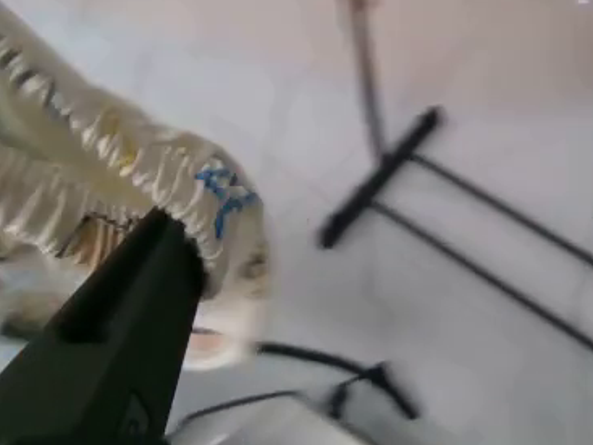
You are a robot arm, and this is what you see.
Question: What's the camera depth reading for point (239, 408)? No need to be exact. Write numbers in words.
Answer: seventy-three centimetres

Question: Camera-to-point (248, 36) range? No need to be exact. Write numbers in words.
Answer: one hundred forty centimetres

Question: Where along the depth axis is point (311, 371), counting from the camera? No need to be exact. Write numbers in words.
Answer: ninety-seven centimetres

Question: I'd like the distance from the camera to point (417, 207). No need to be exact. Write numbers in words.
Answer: one hundred seven centimetres

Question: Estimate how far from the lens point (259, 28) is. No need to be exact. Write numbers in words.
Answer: one hundred forty-one centimetres

